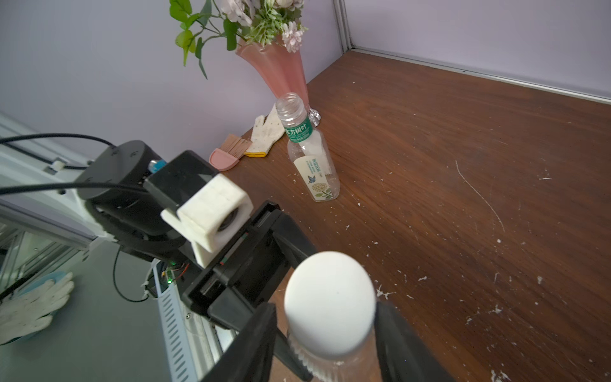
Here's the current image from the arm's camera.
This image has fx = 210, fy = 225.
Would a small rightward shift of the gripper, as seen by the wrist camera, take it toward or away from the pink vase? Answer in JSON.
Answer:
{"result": "away from"}
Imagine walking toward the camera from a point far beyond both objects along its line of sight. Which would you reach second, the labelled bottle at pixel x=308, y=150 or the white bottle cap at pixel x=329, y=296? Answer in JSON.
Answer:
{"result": "the white bottle cap"}
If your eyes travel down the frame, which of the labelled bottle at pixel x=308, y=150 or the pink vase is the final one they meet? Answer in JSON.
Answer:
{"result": "the labelled bottle"}
